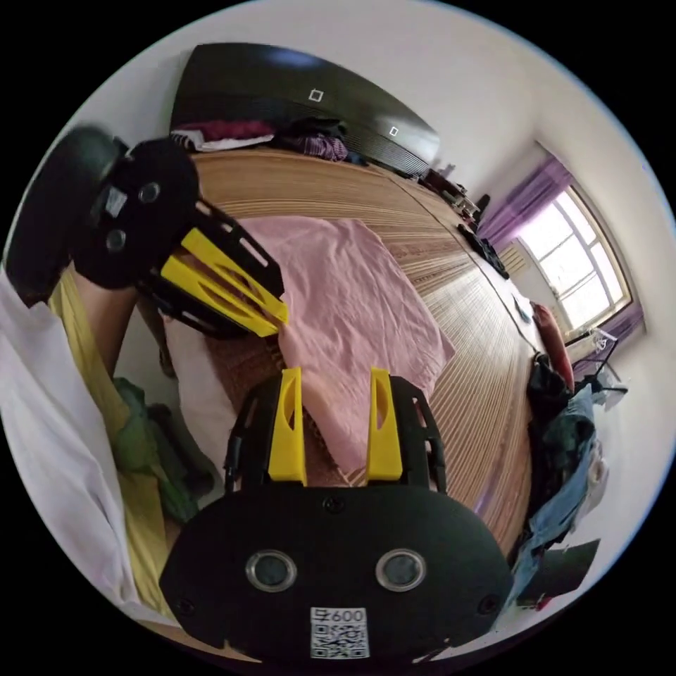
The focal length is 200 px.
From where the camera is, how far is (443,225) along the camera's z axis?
1054mm

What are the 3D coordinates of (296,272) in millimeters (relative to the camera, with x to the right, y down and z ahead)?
(-70, -134, 349)

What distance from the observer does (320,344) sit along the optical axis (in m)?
0.307

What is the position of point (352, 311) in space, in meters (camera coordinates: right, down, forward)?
(0.033, -0.062, 0.357)

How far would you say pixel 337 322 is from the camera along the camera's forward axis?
1.101 feet

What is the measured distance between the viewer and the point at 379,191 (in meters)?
0.853

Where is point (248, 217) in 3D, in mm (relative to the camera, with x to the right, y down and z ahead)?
(-209, -312, 400)

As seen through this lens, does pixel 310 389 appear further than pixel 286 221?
No

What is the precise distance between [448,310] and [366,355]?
41.3 cm

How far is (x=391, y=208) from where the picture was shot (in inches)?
30.94

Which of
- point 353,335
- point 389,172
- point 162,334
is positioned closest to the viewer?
point 353,335

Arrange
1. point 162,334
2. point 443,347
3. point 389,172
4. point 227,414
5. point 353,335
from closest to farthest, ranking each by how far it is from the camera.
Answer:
1. point 227,414
2. point 353,335
3. point 443,347
4. point 162,334
5. point 389,172

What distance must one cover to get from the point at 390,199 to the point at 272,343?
1.011 metres

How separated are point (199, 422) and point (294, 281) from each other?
0.297m

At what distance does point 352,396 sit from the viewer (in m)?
0.289

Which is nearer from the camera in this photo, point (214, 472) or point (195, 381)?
point (195, 381)

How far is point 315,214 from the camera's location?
50.8 cm

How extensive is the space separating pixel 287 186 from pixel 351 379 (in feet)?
2.159

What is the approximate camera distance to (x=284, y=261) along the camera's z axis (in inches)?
13.86

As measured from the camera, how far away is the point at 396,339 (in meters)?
0.377

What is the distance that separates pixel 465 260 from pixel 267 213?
3.401 feet

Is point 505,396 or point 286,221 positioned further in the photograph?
point 505,396

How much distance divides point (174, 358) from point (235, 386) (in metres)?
0.158
